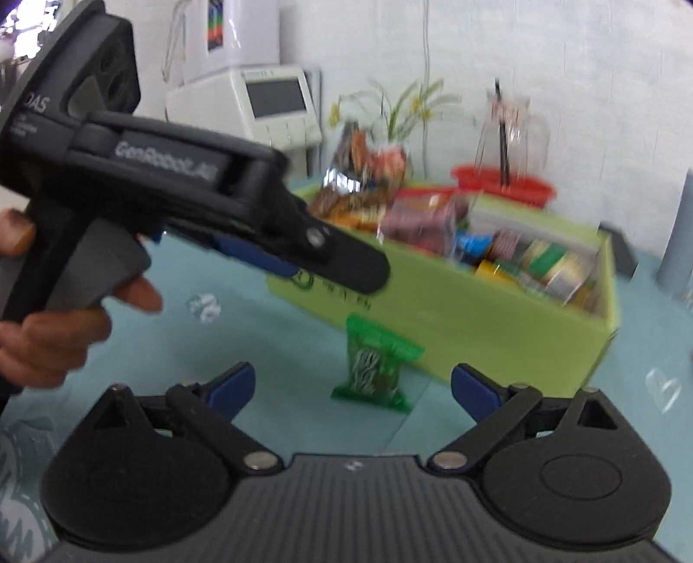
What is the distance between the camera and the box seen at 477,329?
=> About 17.9 cm.
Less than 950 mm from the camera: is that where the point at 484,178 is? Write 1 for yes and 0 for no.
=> 1
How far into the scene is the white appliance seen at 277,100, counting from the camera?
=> About 64.8 cm.
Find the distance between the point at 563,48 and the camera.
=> About 36.5 cm.
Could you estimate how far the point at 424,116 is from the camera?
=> About 50.8 cm.
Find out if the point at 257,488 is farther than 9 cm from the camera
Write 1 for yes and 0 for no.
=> 0
